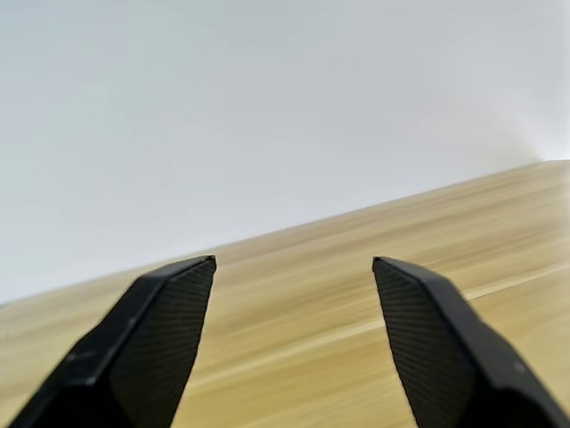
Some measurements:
[INFO] the point at (245, 259) depth (from camera): 50.2 centimeters
[INFO] the point at (12, 304) observed depth: 53.3 centimeters
[INFO] dist the point at (245, 259) to the point at (12, 304): 48.4 centimeters
